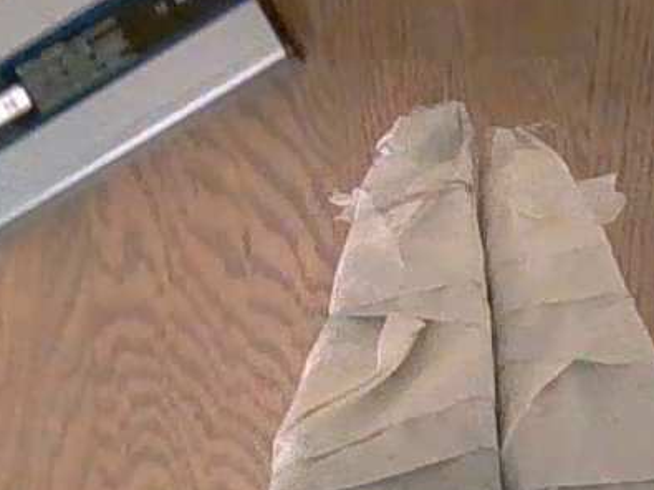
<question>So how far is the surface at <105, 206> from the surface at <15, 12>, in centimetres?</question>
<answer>11.8</answer>
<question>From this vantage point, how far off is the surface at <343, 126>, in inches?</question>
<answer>22.8</answer>
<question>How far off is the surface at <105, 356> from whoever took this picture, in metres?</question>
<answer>0.612</answer>
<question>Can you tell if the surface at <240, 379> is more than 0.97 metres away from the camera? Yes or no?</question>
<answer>No</answer>
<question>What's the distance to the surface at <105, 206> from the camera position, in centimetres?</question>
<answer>60.0</answer>
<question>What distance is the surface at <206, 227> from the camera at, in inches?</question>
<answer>23.5</answer>
